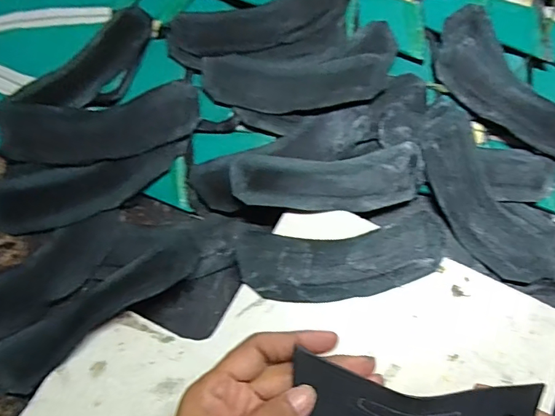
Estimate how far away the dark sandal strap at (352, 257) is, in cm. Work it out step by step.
Edges: (239, 272), (444, 250)
Real size ≈ 14.7 cm
Size in the image = sqrt((444 - 239)^2 + (272 - 250)^2) = 206 px
Focal length ≈ 450 px
Distance from the camera = focal length * real size / size in the image = 450 * 14.7 / 206 = 32.1 cm
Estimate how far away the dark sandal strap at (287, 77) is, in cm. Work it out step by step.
Edges: (205, 91), (396, 49)
Real size ≈ 16.0 cm
Size in the image = sqrt((396 - 205)^2 + (91 - 49)^2) = 196 px
Distance from the camera = focal length * real size / size in the image = 450 * 16.0 / 196 = 36.7 cm
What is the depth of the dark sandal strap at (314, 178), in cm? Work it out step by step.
Edges: (231, 189), (423, 175)
Real size ≈ 14.7 cm
Size in the image = sqrt((423 - 231)^2 + (189 - 175)^2) = 193 px
Distance from the camera = focal length * real size / size in the image = 450 * 14.7 / 193 = 34.3 cm
